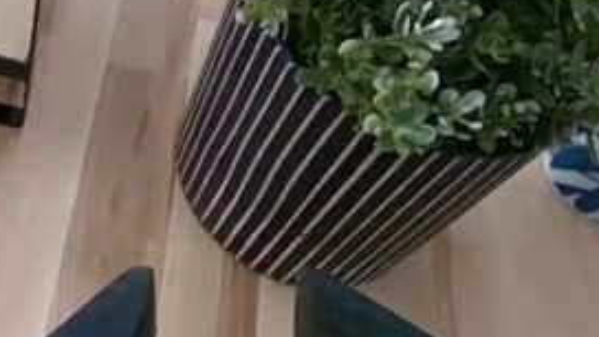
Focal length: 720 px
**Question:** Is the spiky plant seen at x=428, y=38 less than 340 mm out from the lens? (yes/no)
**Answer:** yes

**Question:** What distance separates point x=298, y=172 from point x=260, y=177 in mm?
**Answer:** 20

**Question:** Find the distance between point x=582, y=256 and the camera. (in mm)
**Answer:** 412

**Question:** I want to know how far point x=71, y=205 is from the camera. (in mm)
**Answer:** 307

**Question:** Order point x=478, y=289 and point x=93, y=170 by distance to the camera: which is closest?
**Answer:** point x=93, y=170

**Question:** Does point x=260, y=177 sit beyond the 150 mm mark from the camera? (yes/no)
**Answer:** yes

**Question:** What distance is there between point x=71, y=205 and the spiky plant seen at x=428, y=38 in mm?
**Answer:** 180

